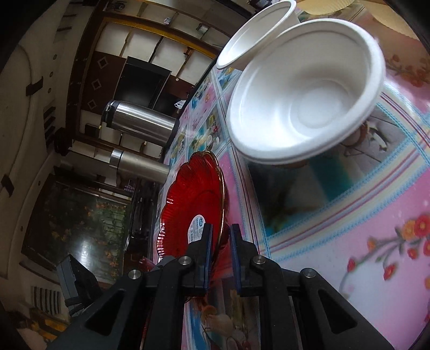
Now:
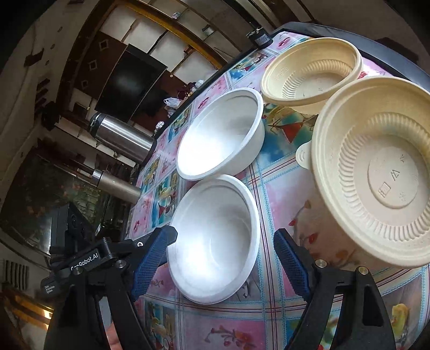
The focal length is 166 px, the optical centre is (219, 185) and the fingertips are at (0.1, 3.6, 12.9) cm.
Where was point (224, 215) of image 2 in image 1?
[299, 86]
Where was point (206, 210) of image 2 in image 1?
[276, 79]
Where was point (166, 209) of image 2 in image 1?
[208, 149]
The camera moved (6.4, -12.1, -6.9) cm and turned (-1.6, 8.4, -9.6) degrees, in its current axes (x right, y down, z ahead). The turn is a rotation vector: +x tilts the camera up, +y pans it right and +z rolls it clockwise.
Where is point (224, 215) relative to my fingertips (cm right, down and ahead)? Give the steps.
Match in image 1: (299, 86)
Lens distortion: too large to triangulate
Depth ~ 18.9 cm
Right of the camera = (x - centre x) * depth / focal length = (224 - 219) * 18.9 / 166 = 0.6 cm
Down from the camera = (y - centre y) * depth / focal length = (215 - 185) * 18.9 / 166 = 3.4 cm
From the fingertips = (right, down, depth) - fingertips = (0.6, 3.4, 18.9) - (0.1, 3.6, 12.9) = (0.5, -0.2, 6.0) cm
Between the fingers? no
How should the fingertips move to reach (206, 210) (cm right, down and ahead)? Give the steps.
Match in image 1: (276, 79)
Lens distortion: too large to triangulate
Depth ~ 19.5 cm
Right of the camera = (x - centre x) * depth / focal length = (206 - 219) * 19.5 / 166 = -1.5 cm
Down from the camera = (y - centre y) * depth / focal length = (210 - 185) * 19.5 / 166 = 2.9 cm
From the fingertips = (right, down, depth) - fingertips = (-1.5, 2.9, 19.5) - (0.1, 3.6, 12.9) = (-1.6, -0.7, 6.6) cm
Between the fingers? no
